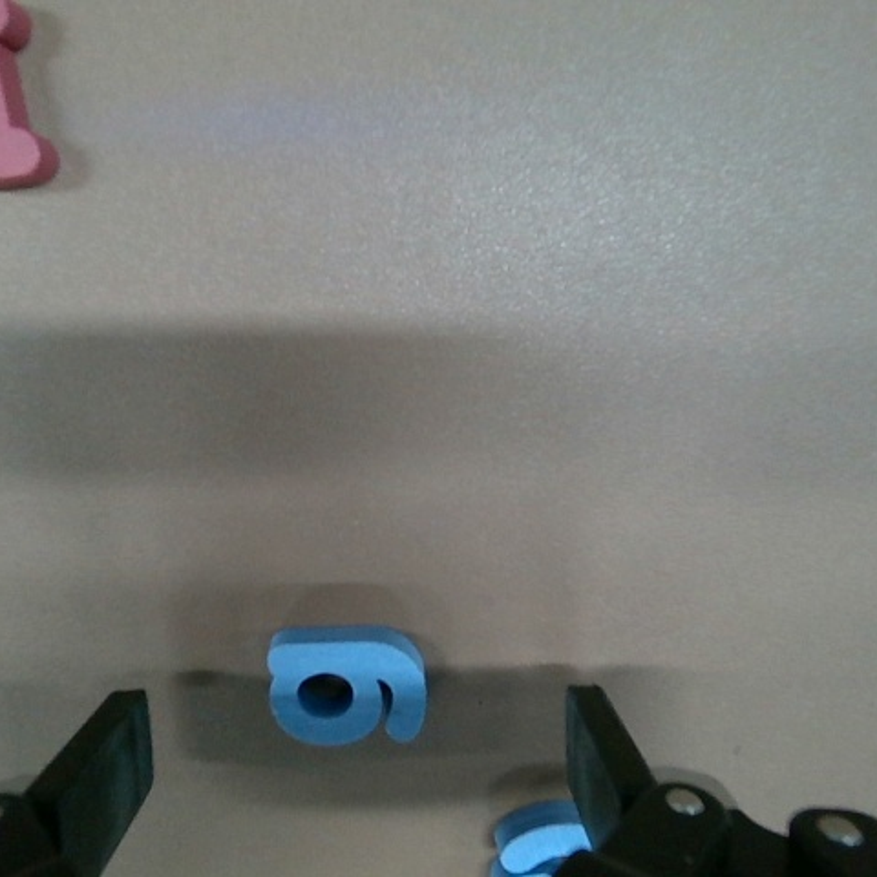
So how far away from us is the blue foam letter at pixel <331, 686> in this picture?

15.2 cm

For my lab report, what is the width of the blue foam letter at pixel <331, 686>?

3.1 cm

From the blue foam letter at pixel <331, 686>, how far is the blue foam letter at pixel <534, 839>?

5.5 cm

